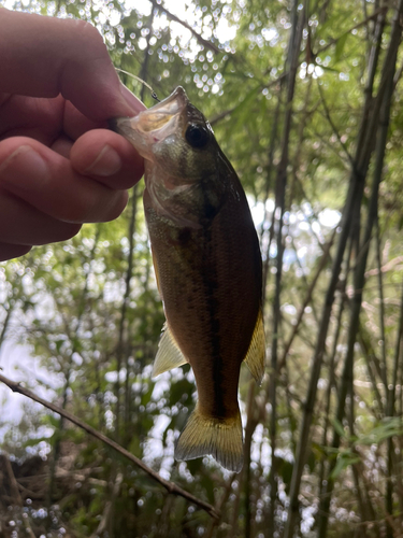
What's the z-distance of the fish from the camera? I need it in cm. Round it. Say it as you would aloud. Eighteen centimetres
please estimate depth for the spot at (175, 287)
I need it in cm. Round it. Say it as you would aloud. Eighteen centimetres
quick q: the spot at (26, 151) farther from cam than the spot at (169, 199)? No
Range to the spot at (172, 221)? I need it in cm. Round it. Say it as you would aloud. Eighteen centimetres
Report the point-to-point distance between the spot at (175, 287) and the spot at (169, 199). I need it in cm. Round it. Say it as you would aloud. Three centimetres
